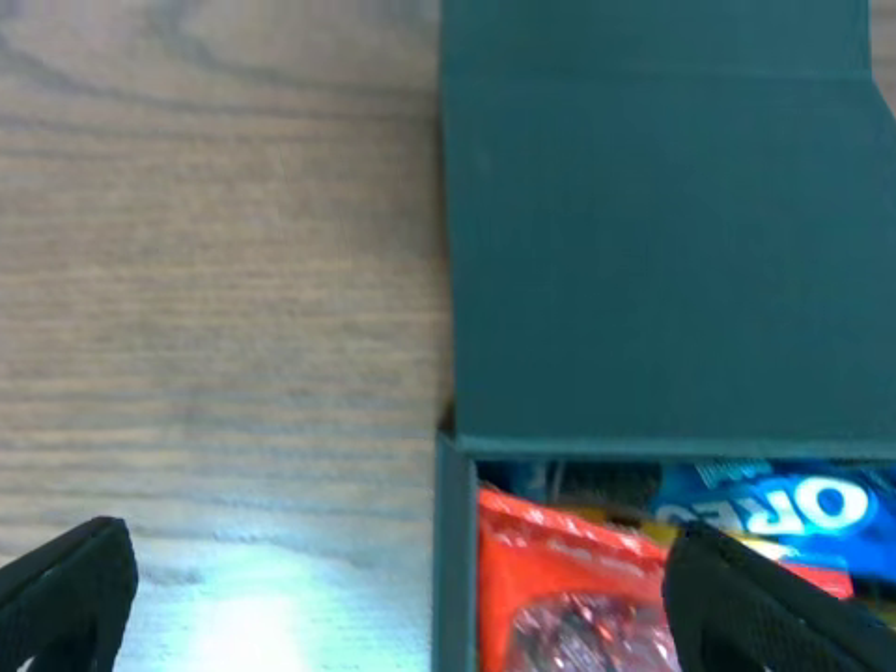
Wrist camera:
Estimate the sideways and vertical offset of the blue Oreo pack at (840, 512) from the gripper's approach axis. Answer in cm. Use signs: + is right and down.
16.9, 8.8

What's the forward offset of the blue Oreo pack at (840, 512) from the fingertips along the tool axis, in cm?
10.5

